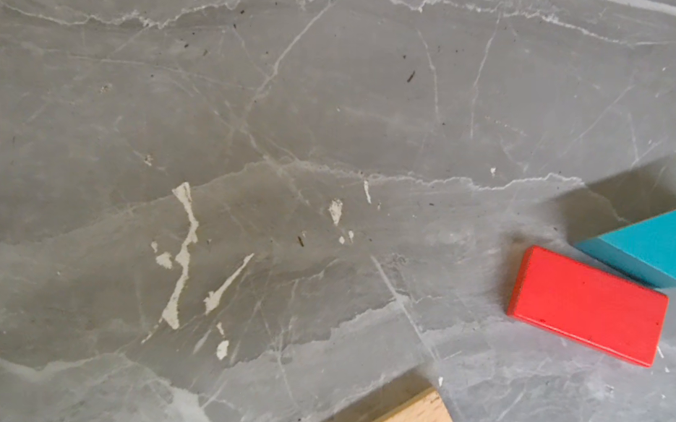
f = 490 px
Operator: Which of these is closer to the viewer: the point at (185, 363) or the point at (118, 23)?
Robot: point at (185, 363)
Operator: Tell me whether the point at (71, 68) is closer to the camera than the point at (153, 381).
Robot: Nope
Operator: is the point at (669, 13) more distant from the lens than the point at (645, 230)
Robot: Yep
